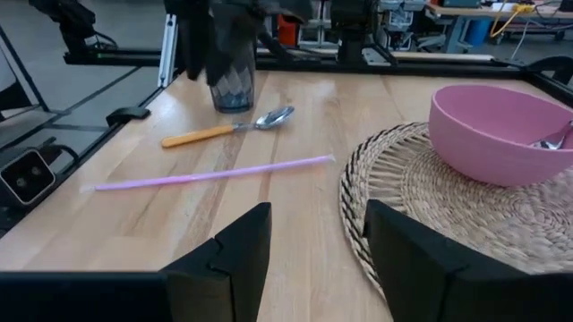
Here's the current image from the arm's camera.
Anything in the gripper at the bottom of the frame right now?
No, its fingers are open and empty.
Which of the point at x=62, y=12 and the point at x=400, y=220 is at the greater distance from the camera?
The point at x=62, y=12.
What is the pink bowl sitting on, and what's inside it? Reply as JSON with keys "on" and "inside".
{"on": "round woven placemat", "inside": "metal utensil"}
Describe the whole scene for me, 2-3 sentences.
A light wooden table in a workshop-like room holds a pink bowl on a round woven mat, a purple straw, a spoon with an orange-tan handle and a dark clear cup. Black gripper fingers show at the bottom edge, and another dark, blurry piece of robot hardware hangs over the cup. Behind the table there's black framing and some cluttered benches.
Tell me how far into the scene the orange-handled spoon at x=224, y=130 sits, measured from the camera. Round it.
Roughly 0.41 m.
